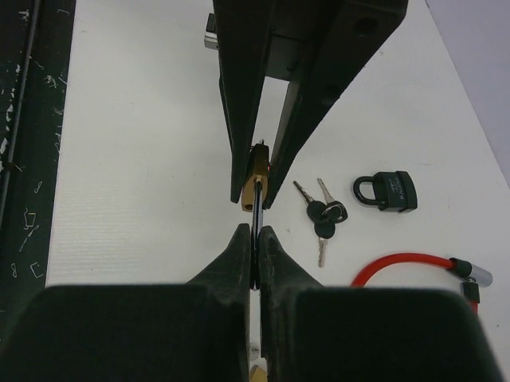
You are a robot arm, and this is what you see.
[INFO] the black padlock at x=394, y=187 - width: 5 centimeters
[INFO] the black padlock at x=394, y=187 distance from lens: 41 centimeters
